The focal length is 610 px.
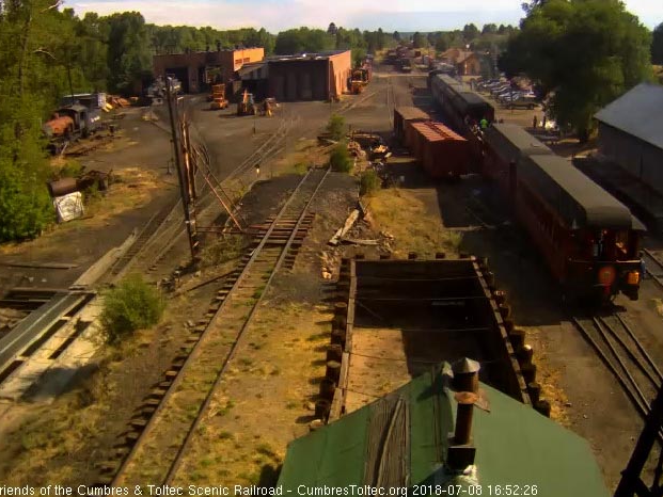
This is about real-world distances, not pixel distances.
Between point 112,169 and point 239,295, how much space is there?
1916cm

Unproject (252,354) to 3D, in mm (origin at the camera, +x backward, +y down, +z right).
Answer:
(-12006, 2095, -1559)

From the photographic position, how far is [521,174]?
20.3 metres

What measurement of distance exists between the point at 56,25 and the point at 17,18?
2862 mm

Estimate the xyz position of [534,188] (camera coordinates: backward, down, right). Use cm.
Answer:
(-1859, -184, 618)

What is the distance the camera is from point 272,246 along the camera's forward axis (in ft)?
58.6

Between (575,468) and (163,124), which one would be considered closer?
(575,468)

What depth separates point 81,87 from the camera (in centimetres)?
5517

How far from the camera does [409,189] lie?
26428 mm

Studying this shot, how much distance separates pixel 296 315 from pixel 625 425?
6.96 m

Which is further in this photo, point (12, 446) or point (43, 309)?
point (43, 309)

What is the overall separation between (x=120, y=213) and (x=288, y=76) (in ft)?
125

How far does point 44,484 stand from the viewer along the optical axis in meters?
8.68

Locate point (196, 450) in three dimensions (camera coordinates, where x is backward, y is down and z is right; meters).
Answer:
(-9.10, 3.03, -2.01)

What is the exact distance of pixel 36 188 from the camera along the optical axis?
23337 mm

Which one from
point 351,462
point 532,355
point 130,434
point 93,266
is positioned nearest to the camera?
point 351,462

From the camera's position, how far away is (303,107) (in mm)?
53548

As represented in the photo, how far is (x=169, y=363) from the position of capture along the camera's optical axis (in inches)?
465

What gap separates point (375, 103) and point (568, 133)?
67.5 ft

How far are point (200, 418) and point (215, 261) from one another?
8102mm

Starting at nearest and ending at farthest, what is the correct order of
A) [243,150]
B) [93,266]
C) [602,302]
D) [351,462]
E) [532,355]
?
[351,462]
[532,355]
[602,302]
[93,266]
[243,150]

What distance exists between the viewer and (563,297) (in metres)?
15.3

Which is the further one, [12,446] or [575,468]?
[12,446]
